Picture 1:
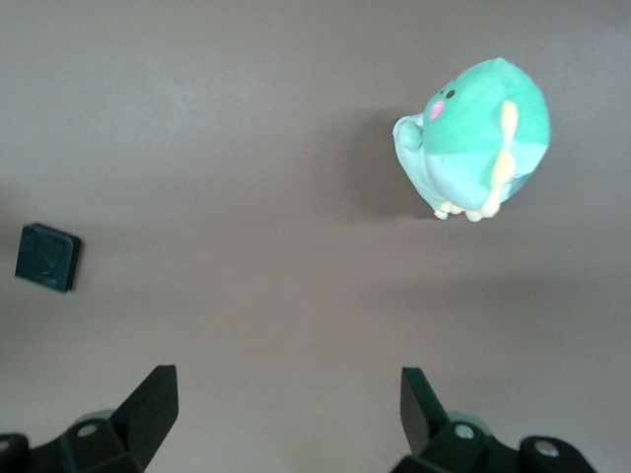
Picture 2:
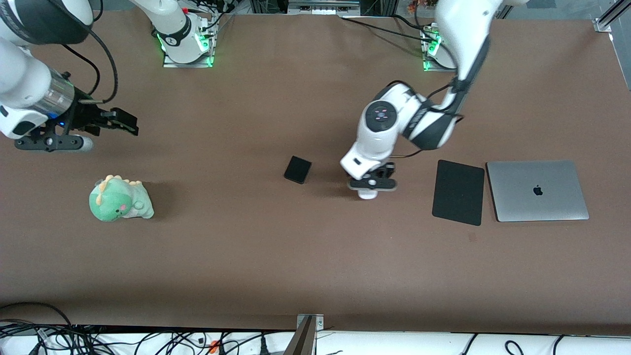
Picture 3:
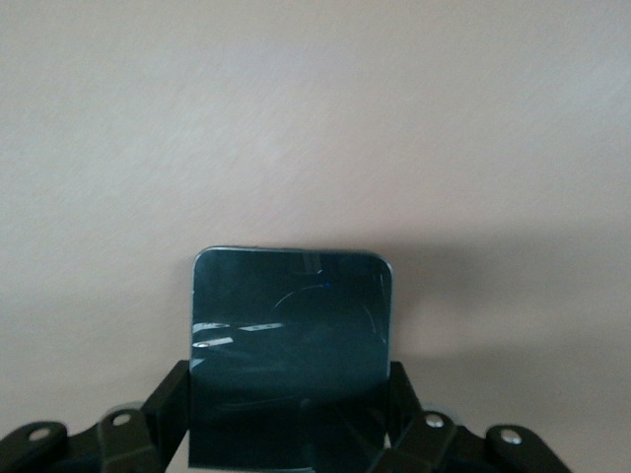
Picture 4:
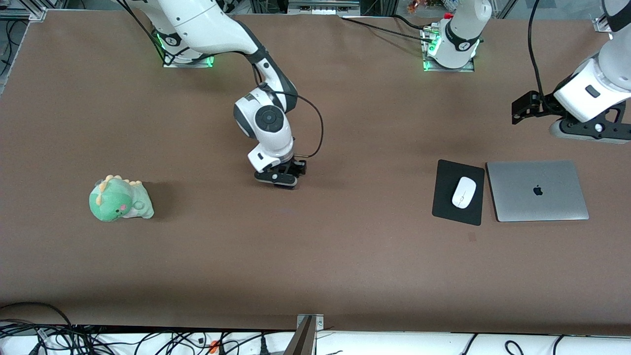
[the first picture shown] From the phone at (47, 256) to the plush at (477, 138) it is 21.9 inches.
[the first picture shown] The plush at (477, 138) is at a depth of 12.1 inches.
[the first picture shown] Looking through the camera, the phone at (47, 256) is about 20.5 inches away.
